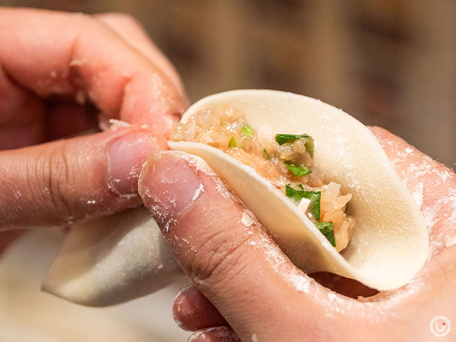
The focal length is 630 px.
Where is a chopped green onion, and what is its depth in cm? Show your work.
Pixel: (295, 137)
Opposite edges: (275, 135), (313, 145)
Size in pixels = sqrt((313 - 275)^2 + (145 - 135)^2) = 39 px
True size ≈ 1.1 cm
Depth = focal length * true size / size in pixels = 630 * 1.1 / 39 = 17.8 cm
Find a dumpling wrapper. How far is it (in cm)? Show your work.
Pixel: (288, 226)
Opposite edges: (51, 266), (399, 180)
Size in pixels = sqrt((399 - 51)^2 + (266 - 180)^2) = 358 px
True size ≈ 9.6 cm
Depth = focal length * true size / size in pixels = 630 * 9.6 / 358 = 16.9 cm
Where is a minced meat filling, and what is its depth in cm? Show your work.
Pixel: (273, 163)
Opposite edges: (194, 115), (353, 219)
Size in pixels = sqrt((353 - 194)^2 + (219 - 115)^2) = 190 px
True size ≈ 5.2 cm
Depth = focal length * true size / size in pixels = 630 * 5.2 / 190 = 17.2 cm
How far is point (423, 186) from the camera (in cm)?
17.0
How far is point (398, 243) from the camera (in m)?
0.164
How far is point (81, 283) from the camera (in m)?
0.202
